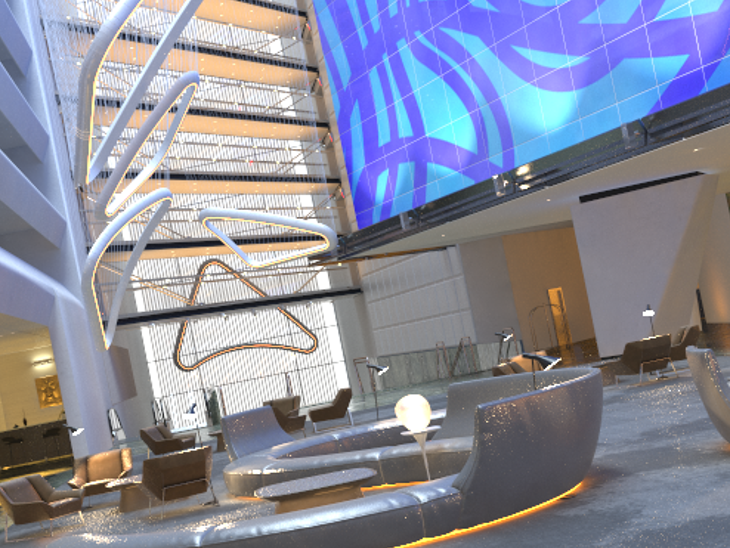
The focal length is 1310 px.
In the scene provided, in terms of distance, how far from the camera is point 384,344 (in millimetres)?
58097

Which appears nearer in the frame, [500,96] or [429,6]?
[500,96]

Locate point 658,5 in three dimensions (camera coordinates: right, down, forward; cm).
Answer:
(576, -531, 2722)

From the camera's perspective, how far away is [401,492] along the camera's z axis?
415 inches

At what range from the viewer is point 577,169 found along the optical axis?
27743 millimetres

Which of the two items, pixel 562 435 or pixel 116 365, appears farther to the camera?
pixel 116 365

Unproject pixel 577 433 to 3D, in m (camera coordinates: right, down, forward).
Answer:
(1.78, 1.35, 11.25)

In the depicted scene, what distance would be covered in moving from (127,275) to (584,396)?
25.3 meters

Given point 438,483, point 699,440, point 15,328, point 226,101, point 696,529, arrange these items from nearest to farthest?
point 696,529, point 438,483, point 699,440, point 15,328, point 226,101

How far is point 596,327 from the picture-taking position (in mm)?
33734

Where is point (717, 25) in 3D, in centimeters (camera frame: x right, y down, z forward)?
(655, -462, 2582)

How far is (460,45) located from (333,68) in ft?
25.7

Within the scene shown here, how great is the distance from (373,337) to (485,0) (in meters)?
29.0

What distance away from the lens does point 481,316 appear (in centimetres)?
4640

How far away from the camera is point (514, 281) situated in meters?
46.9

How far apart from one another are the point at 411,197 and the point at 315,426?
42.9ft

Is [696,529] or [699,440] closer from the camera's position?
[696,529]

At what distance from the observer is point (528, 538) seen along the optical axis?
9727 mm

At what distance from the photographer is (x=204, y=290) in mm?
48940

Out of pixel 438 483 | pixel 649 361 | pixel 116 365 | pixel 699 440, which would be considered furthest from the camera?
pixel 116 365

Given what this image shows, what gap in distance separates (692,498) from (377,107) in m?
29.6

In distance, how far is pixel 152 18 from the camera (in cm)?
4959

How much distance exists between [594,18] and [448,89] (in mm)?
6630
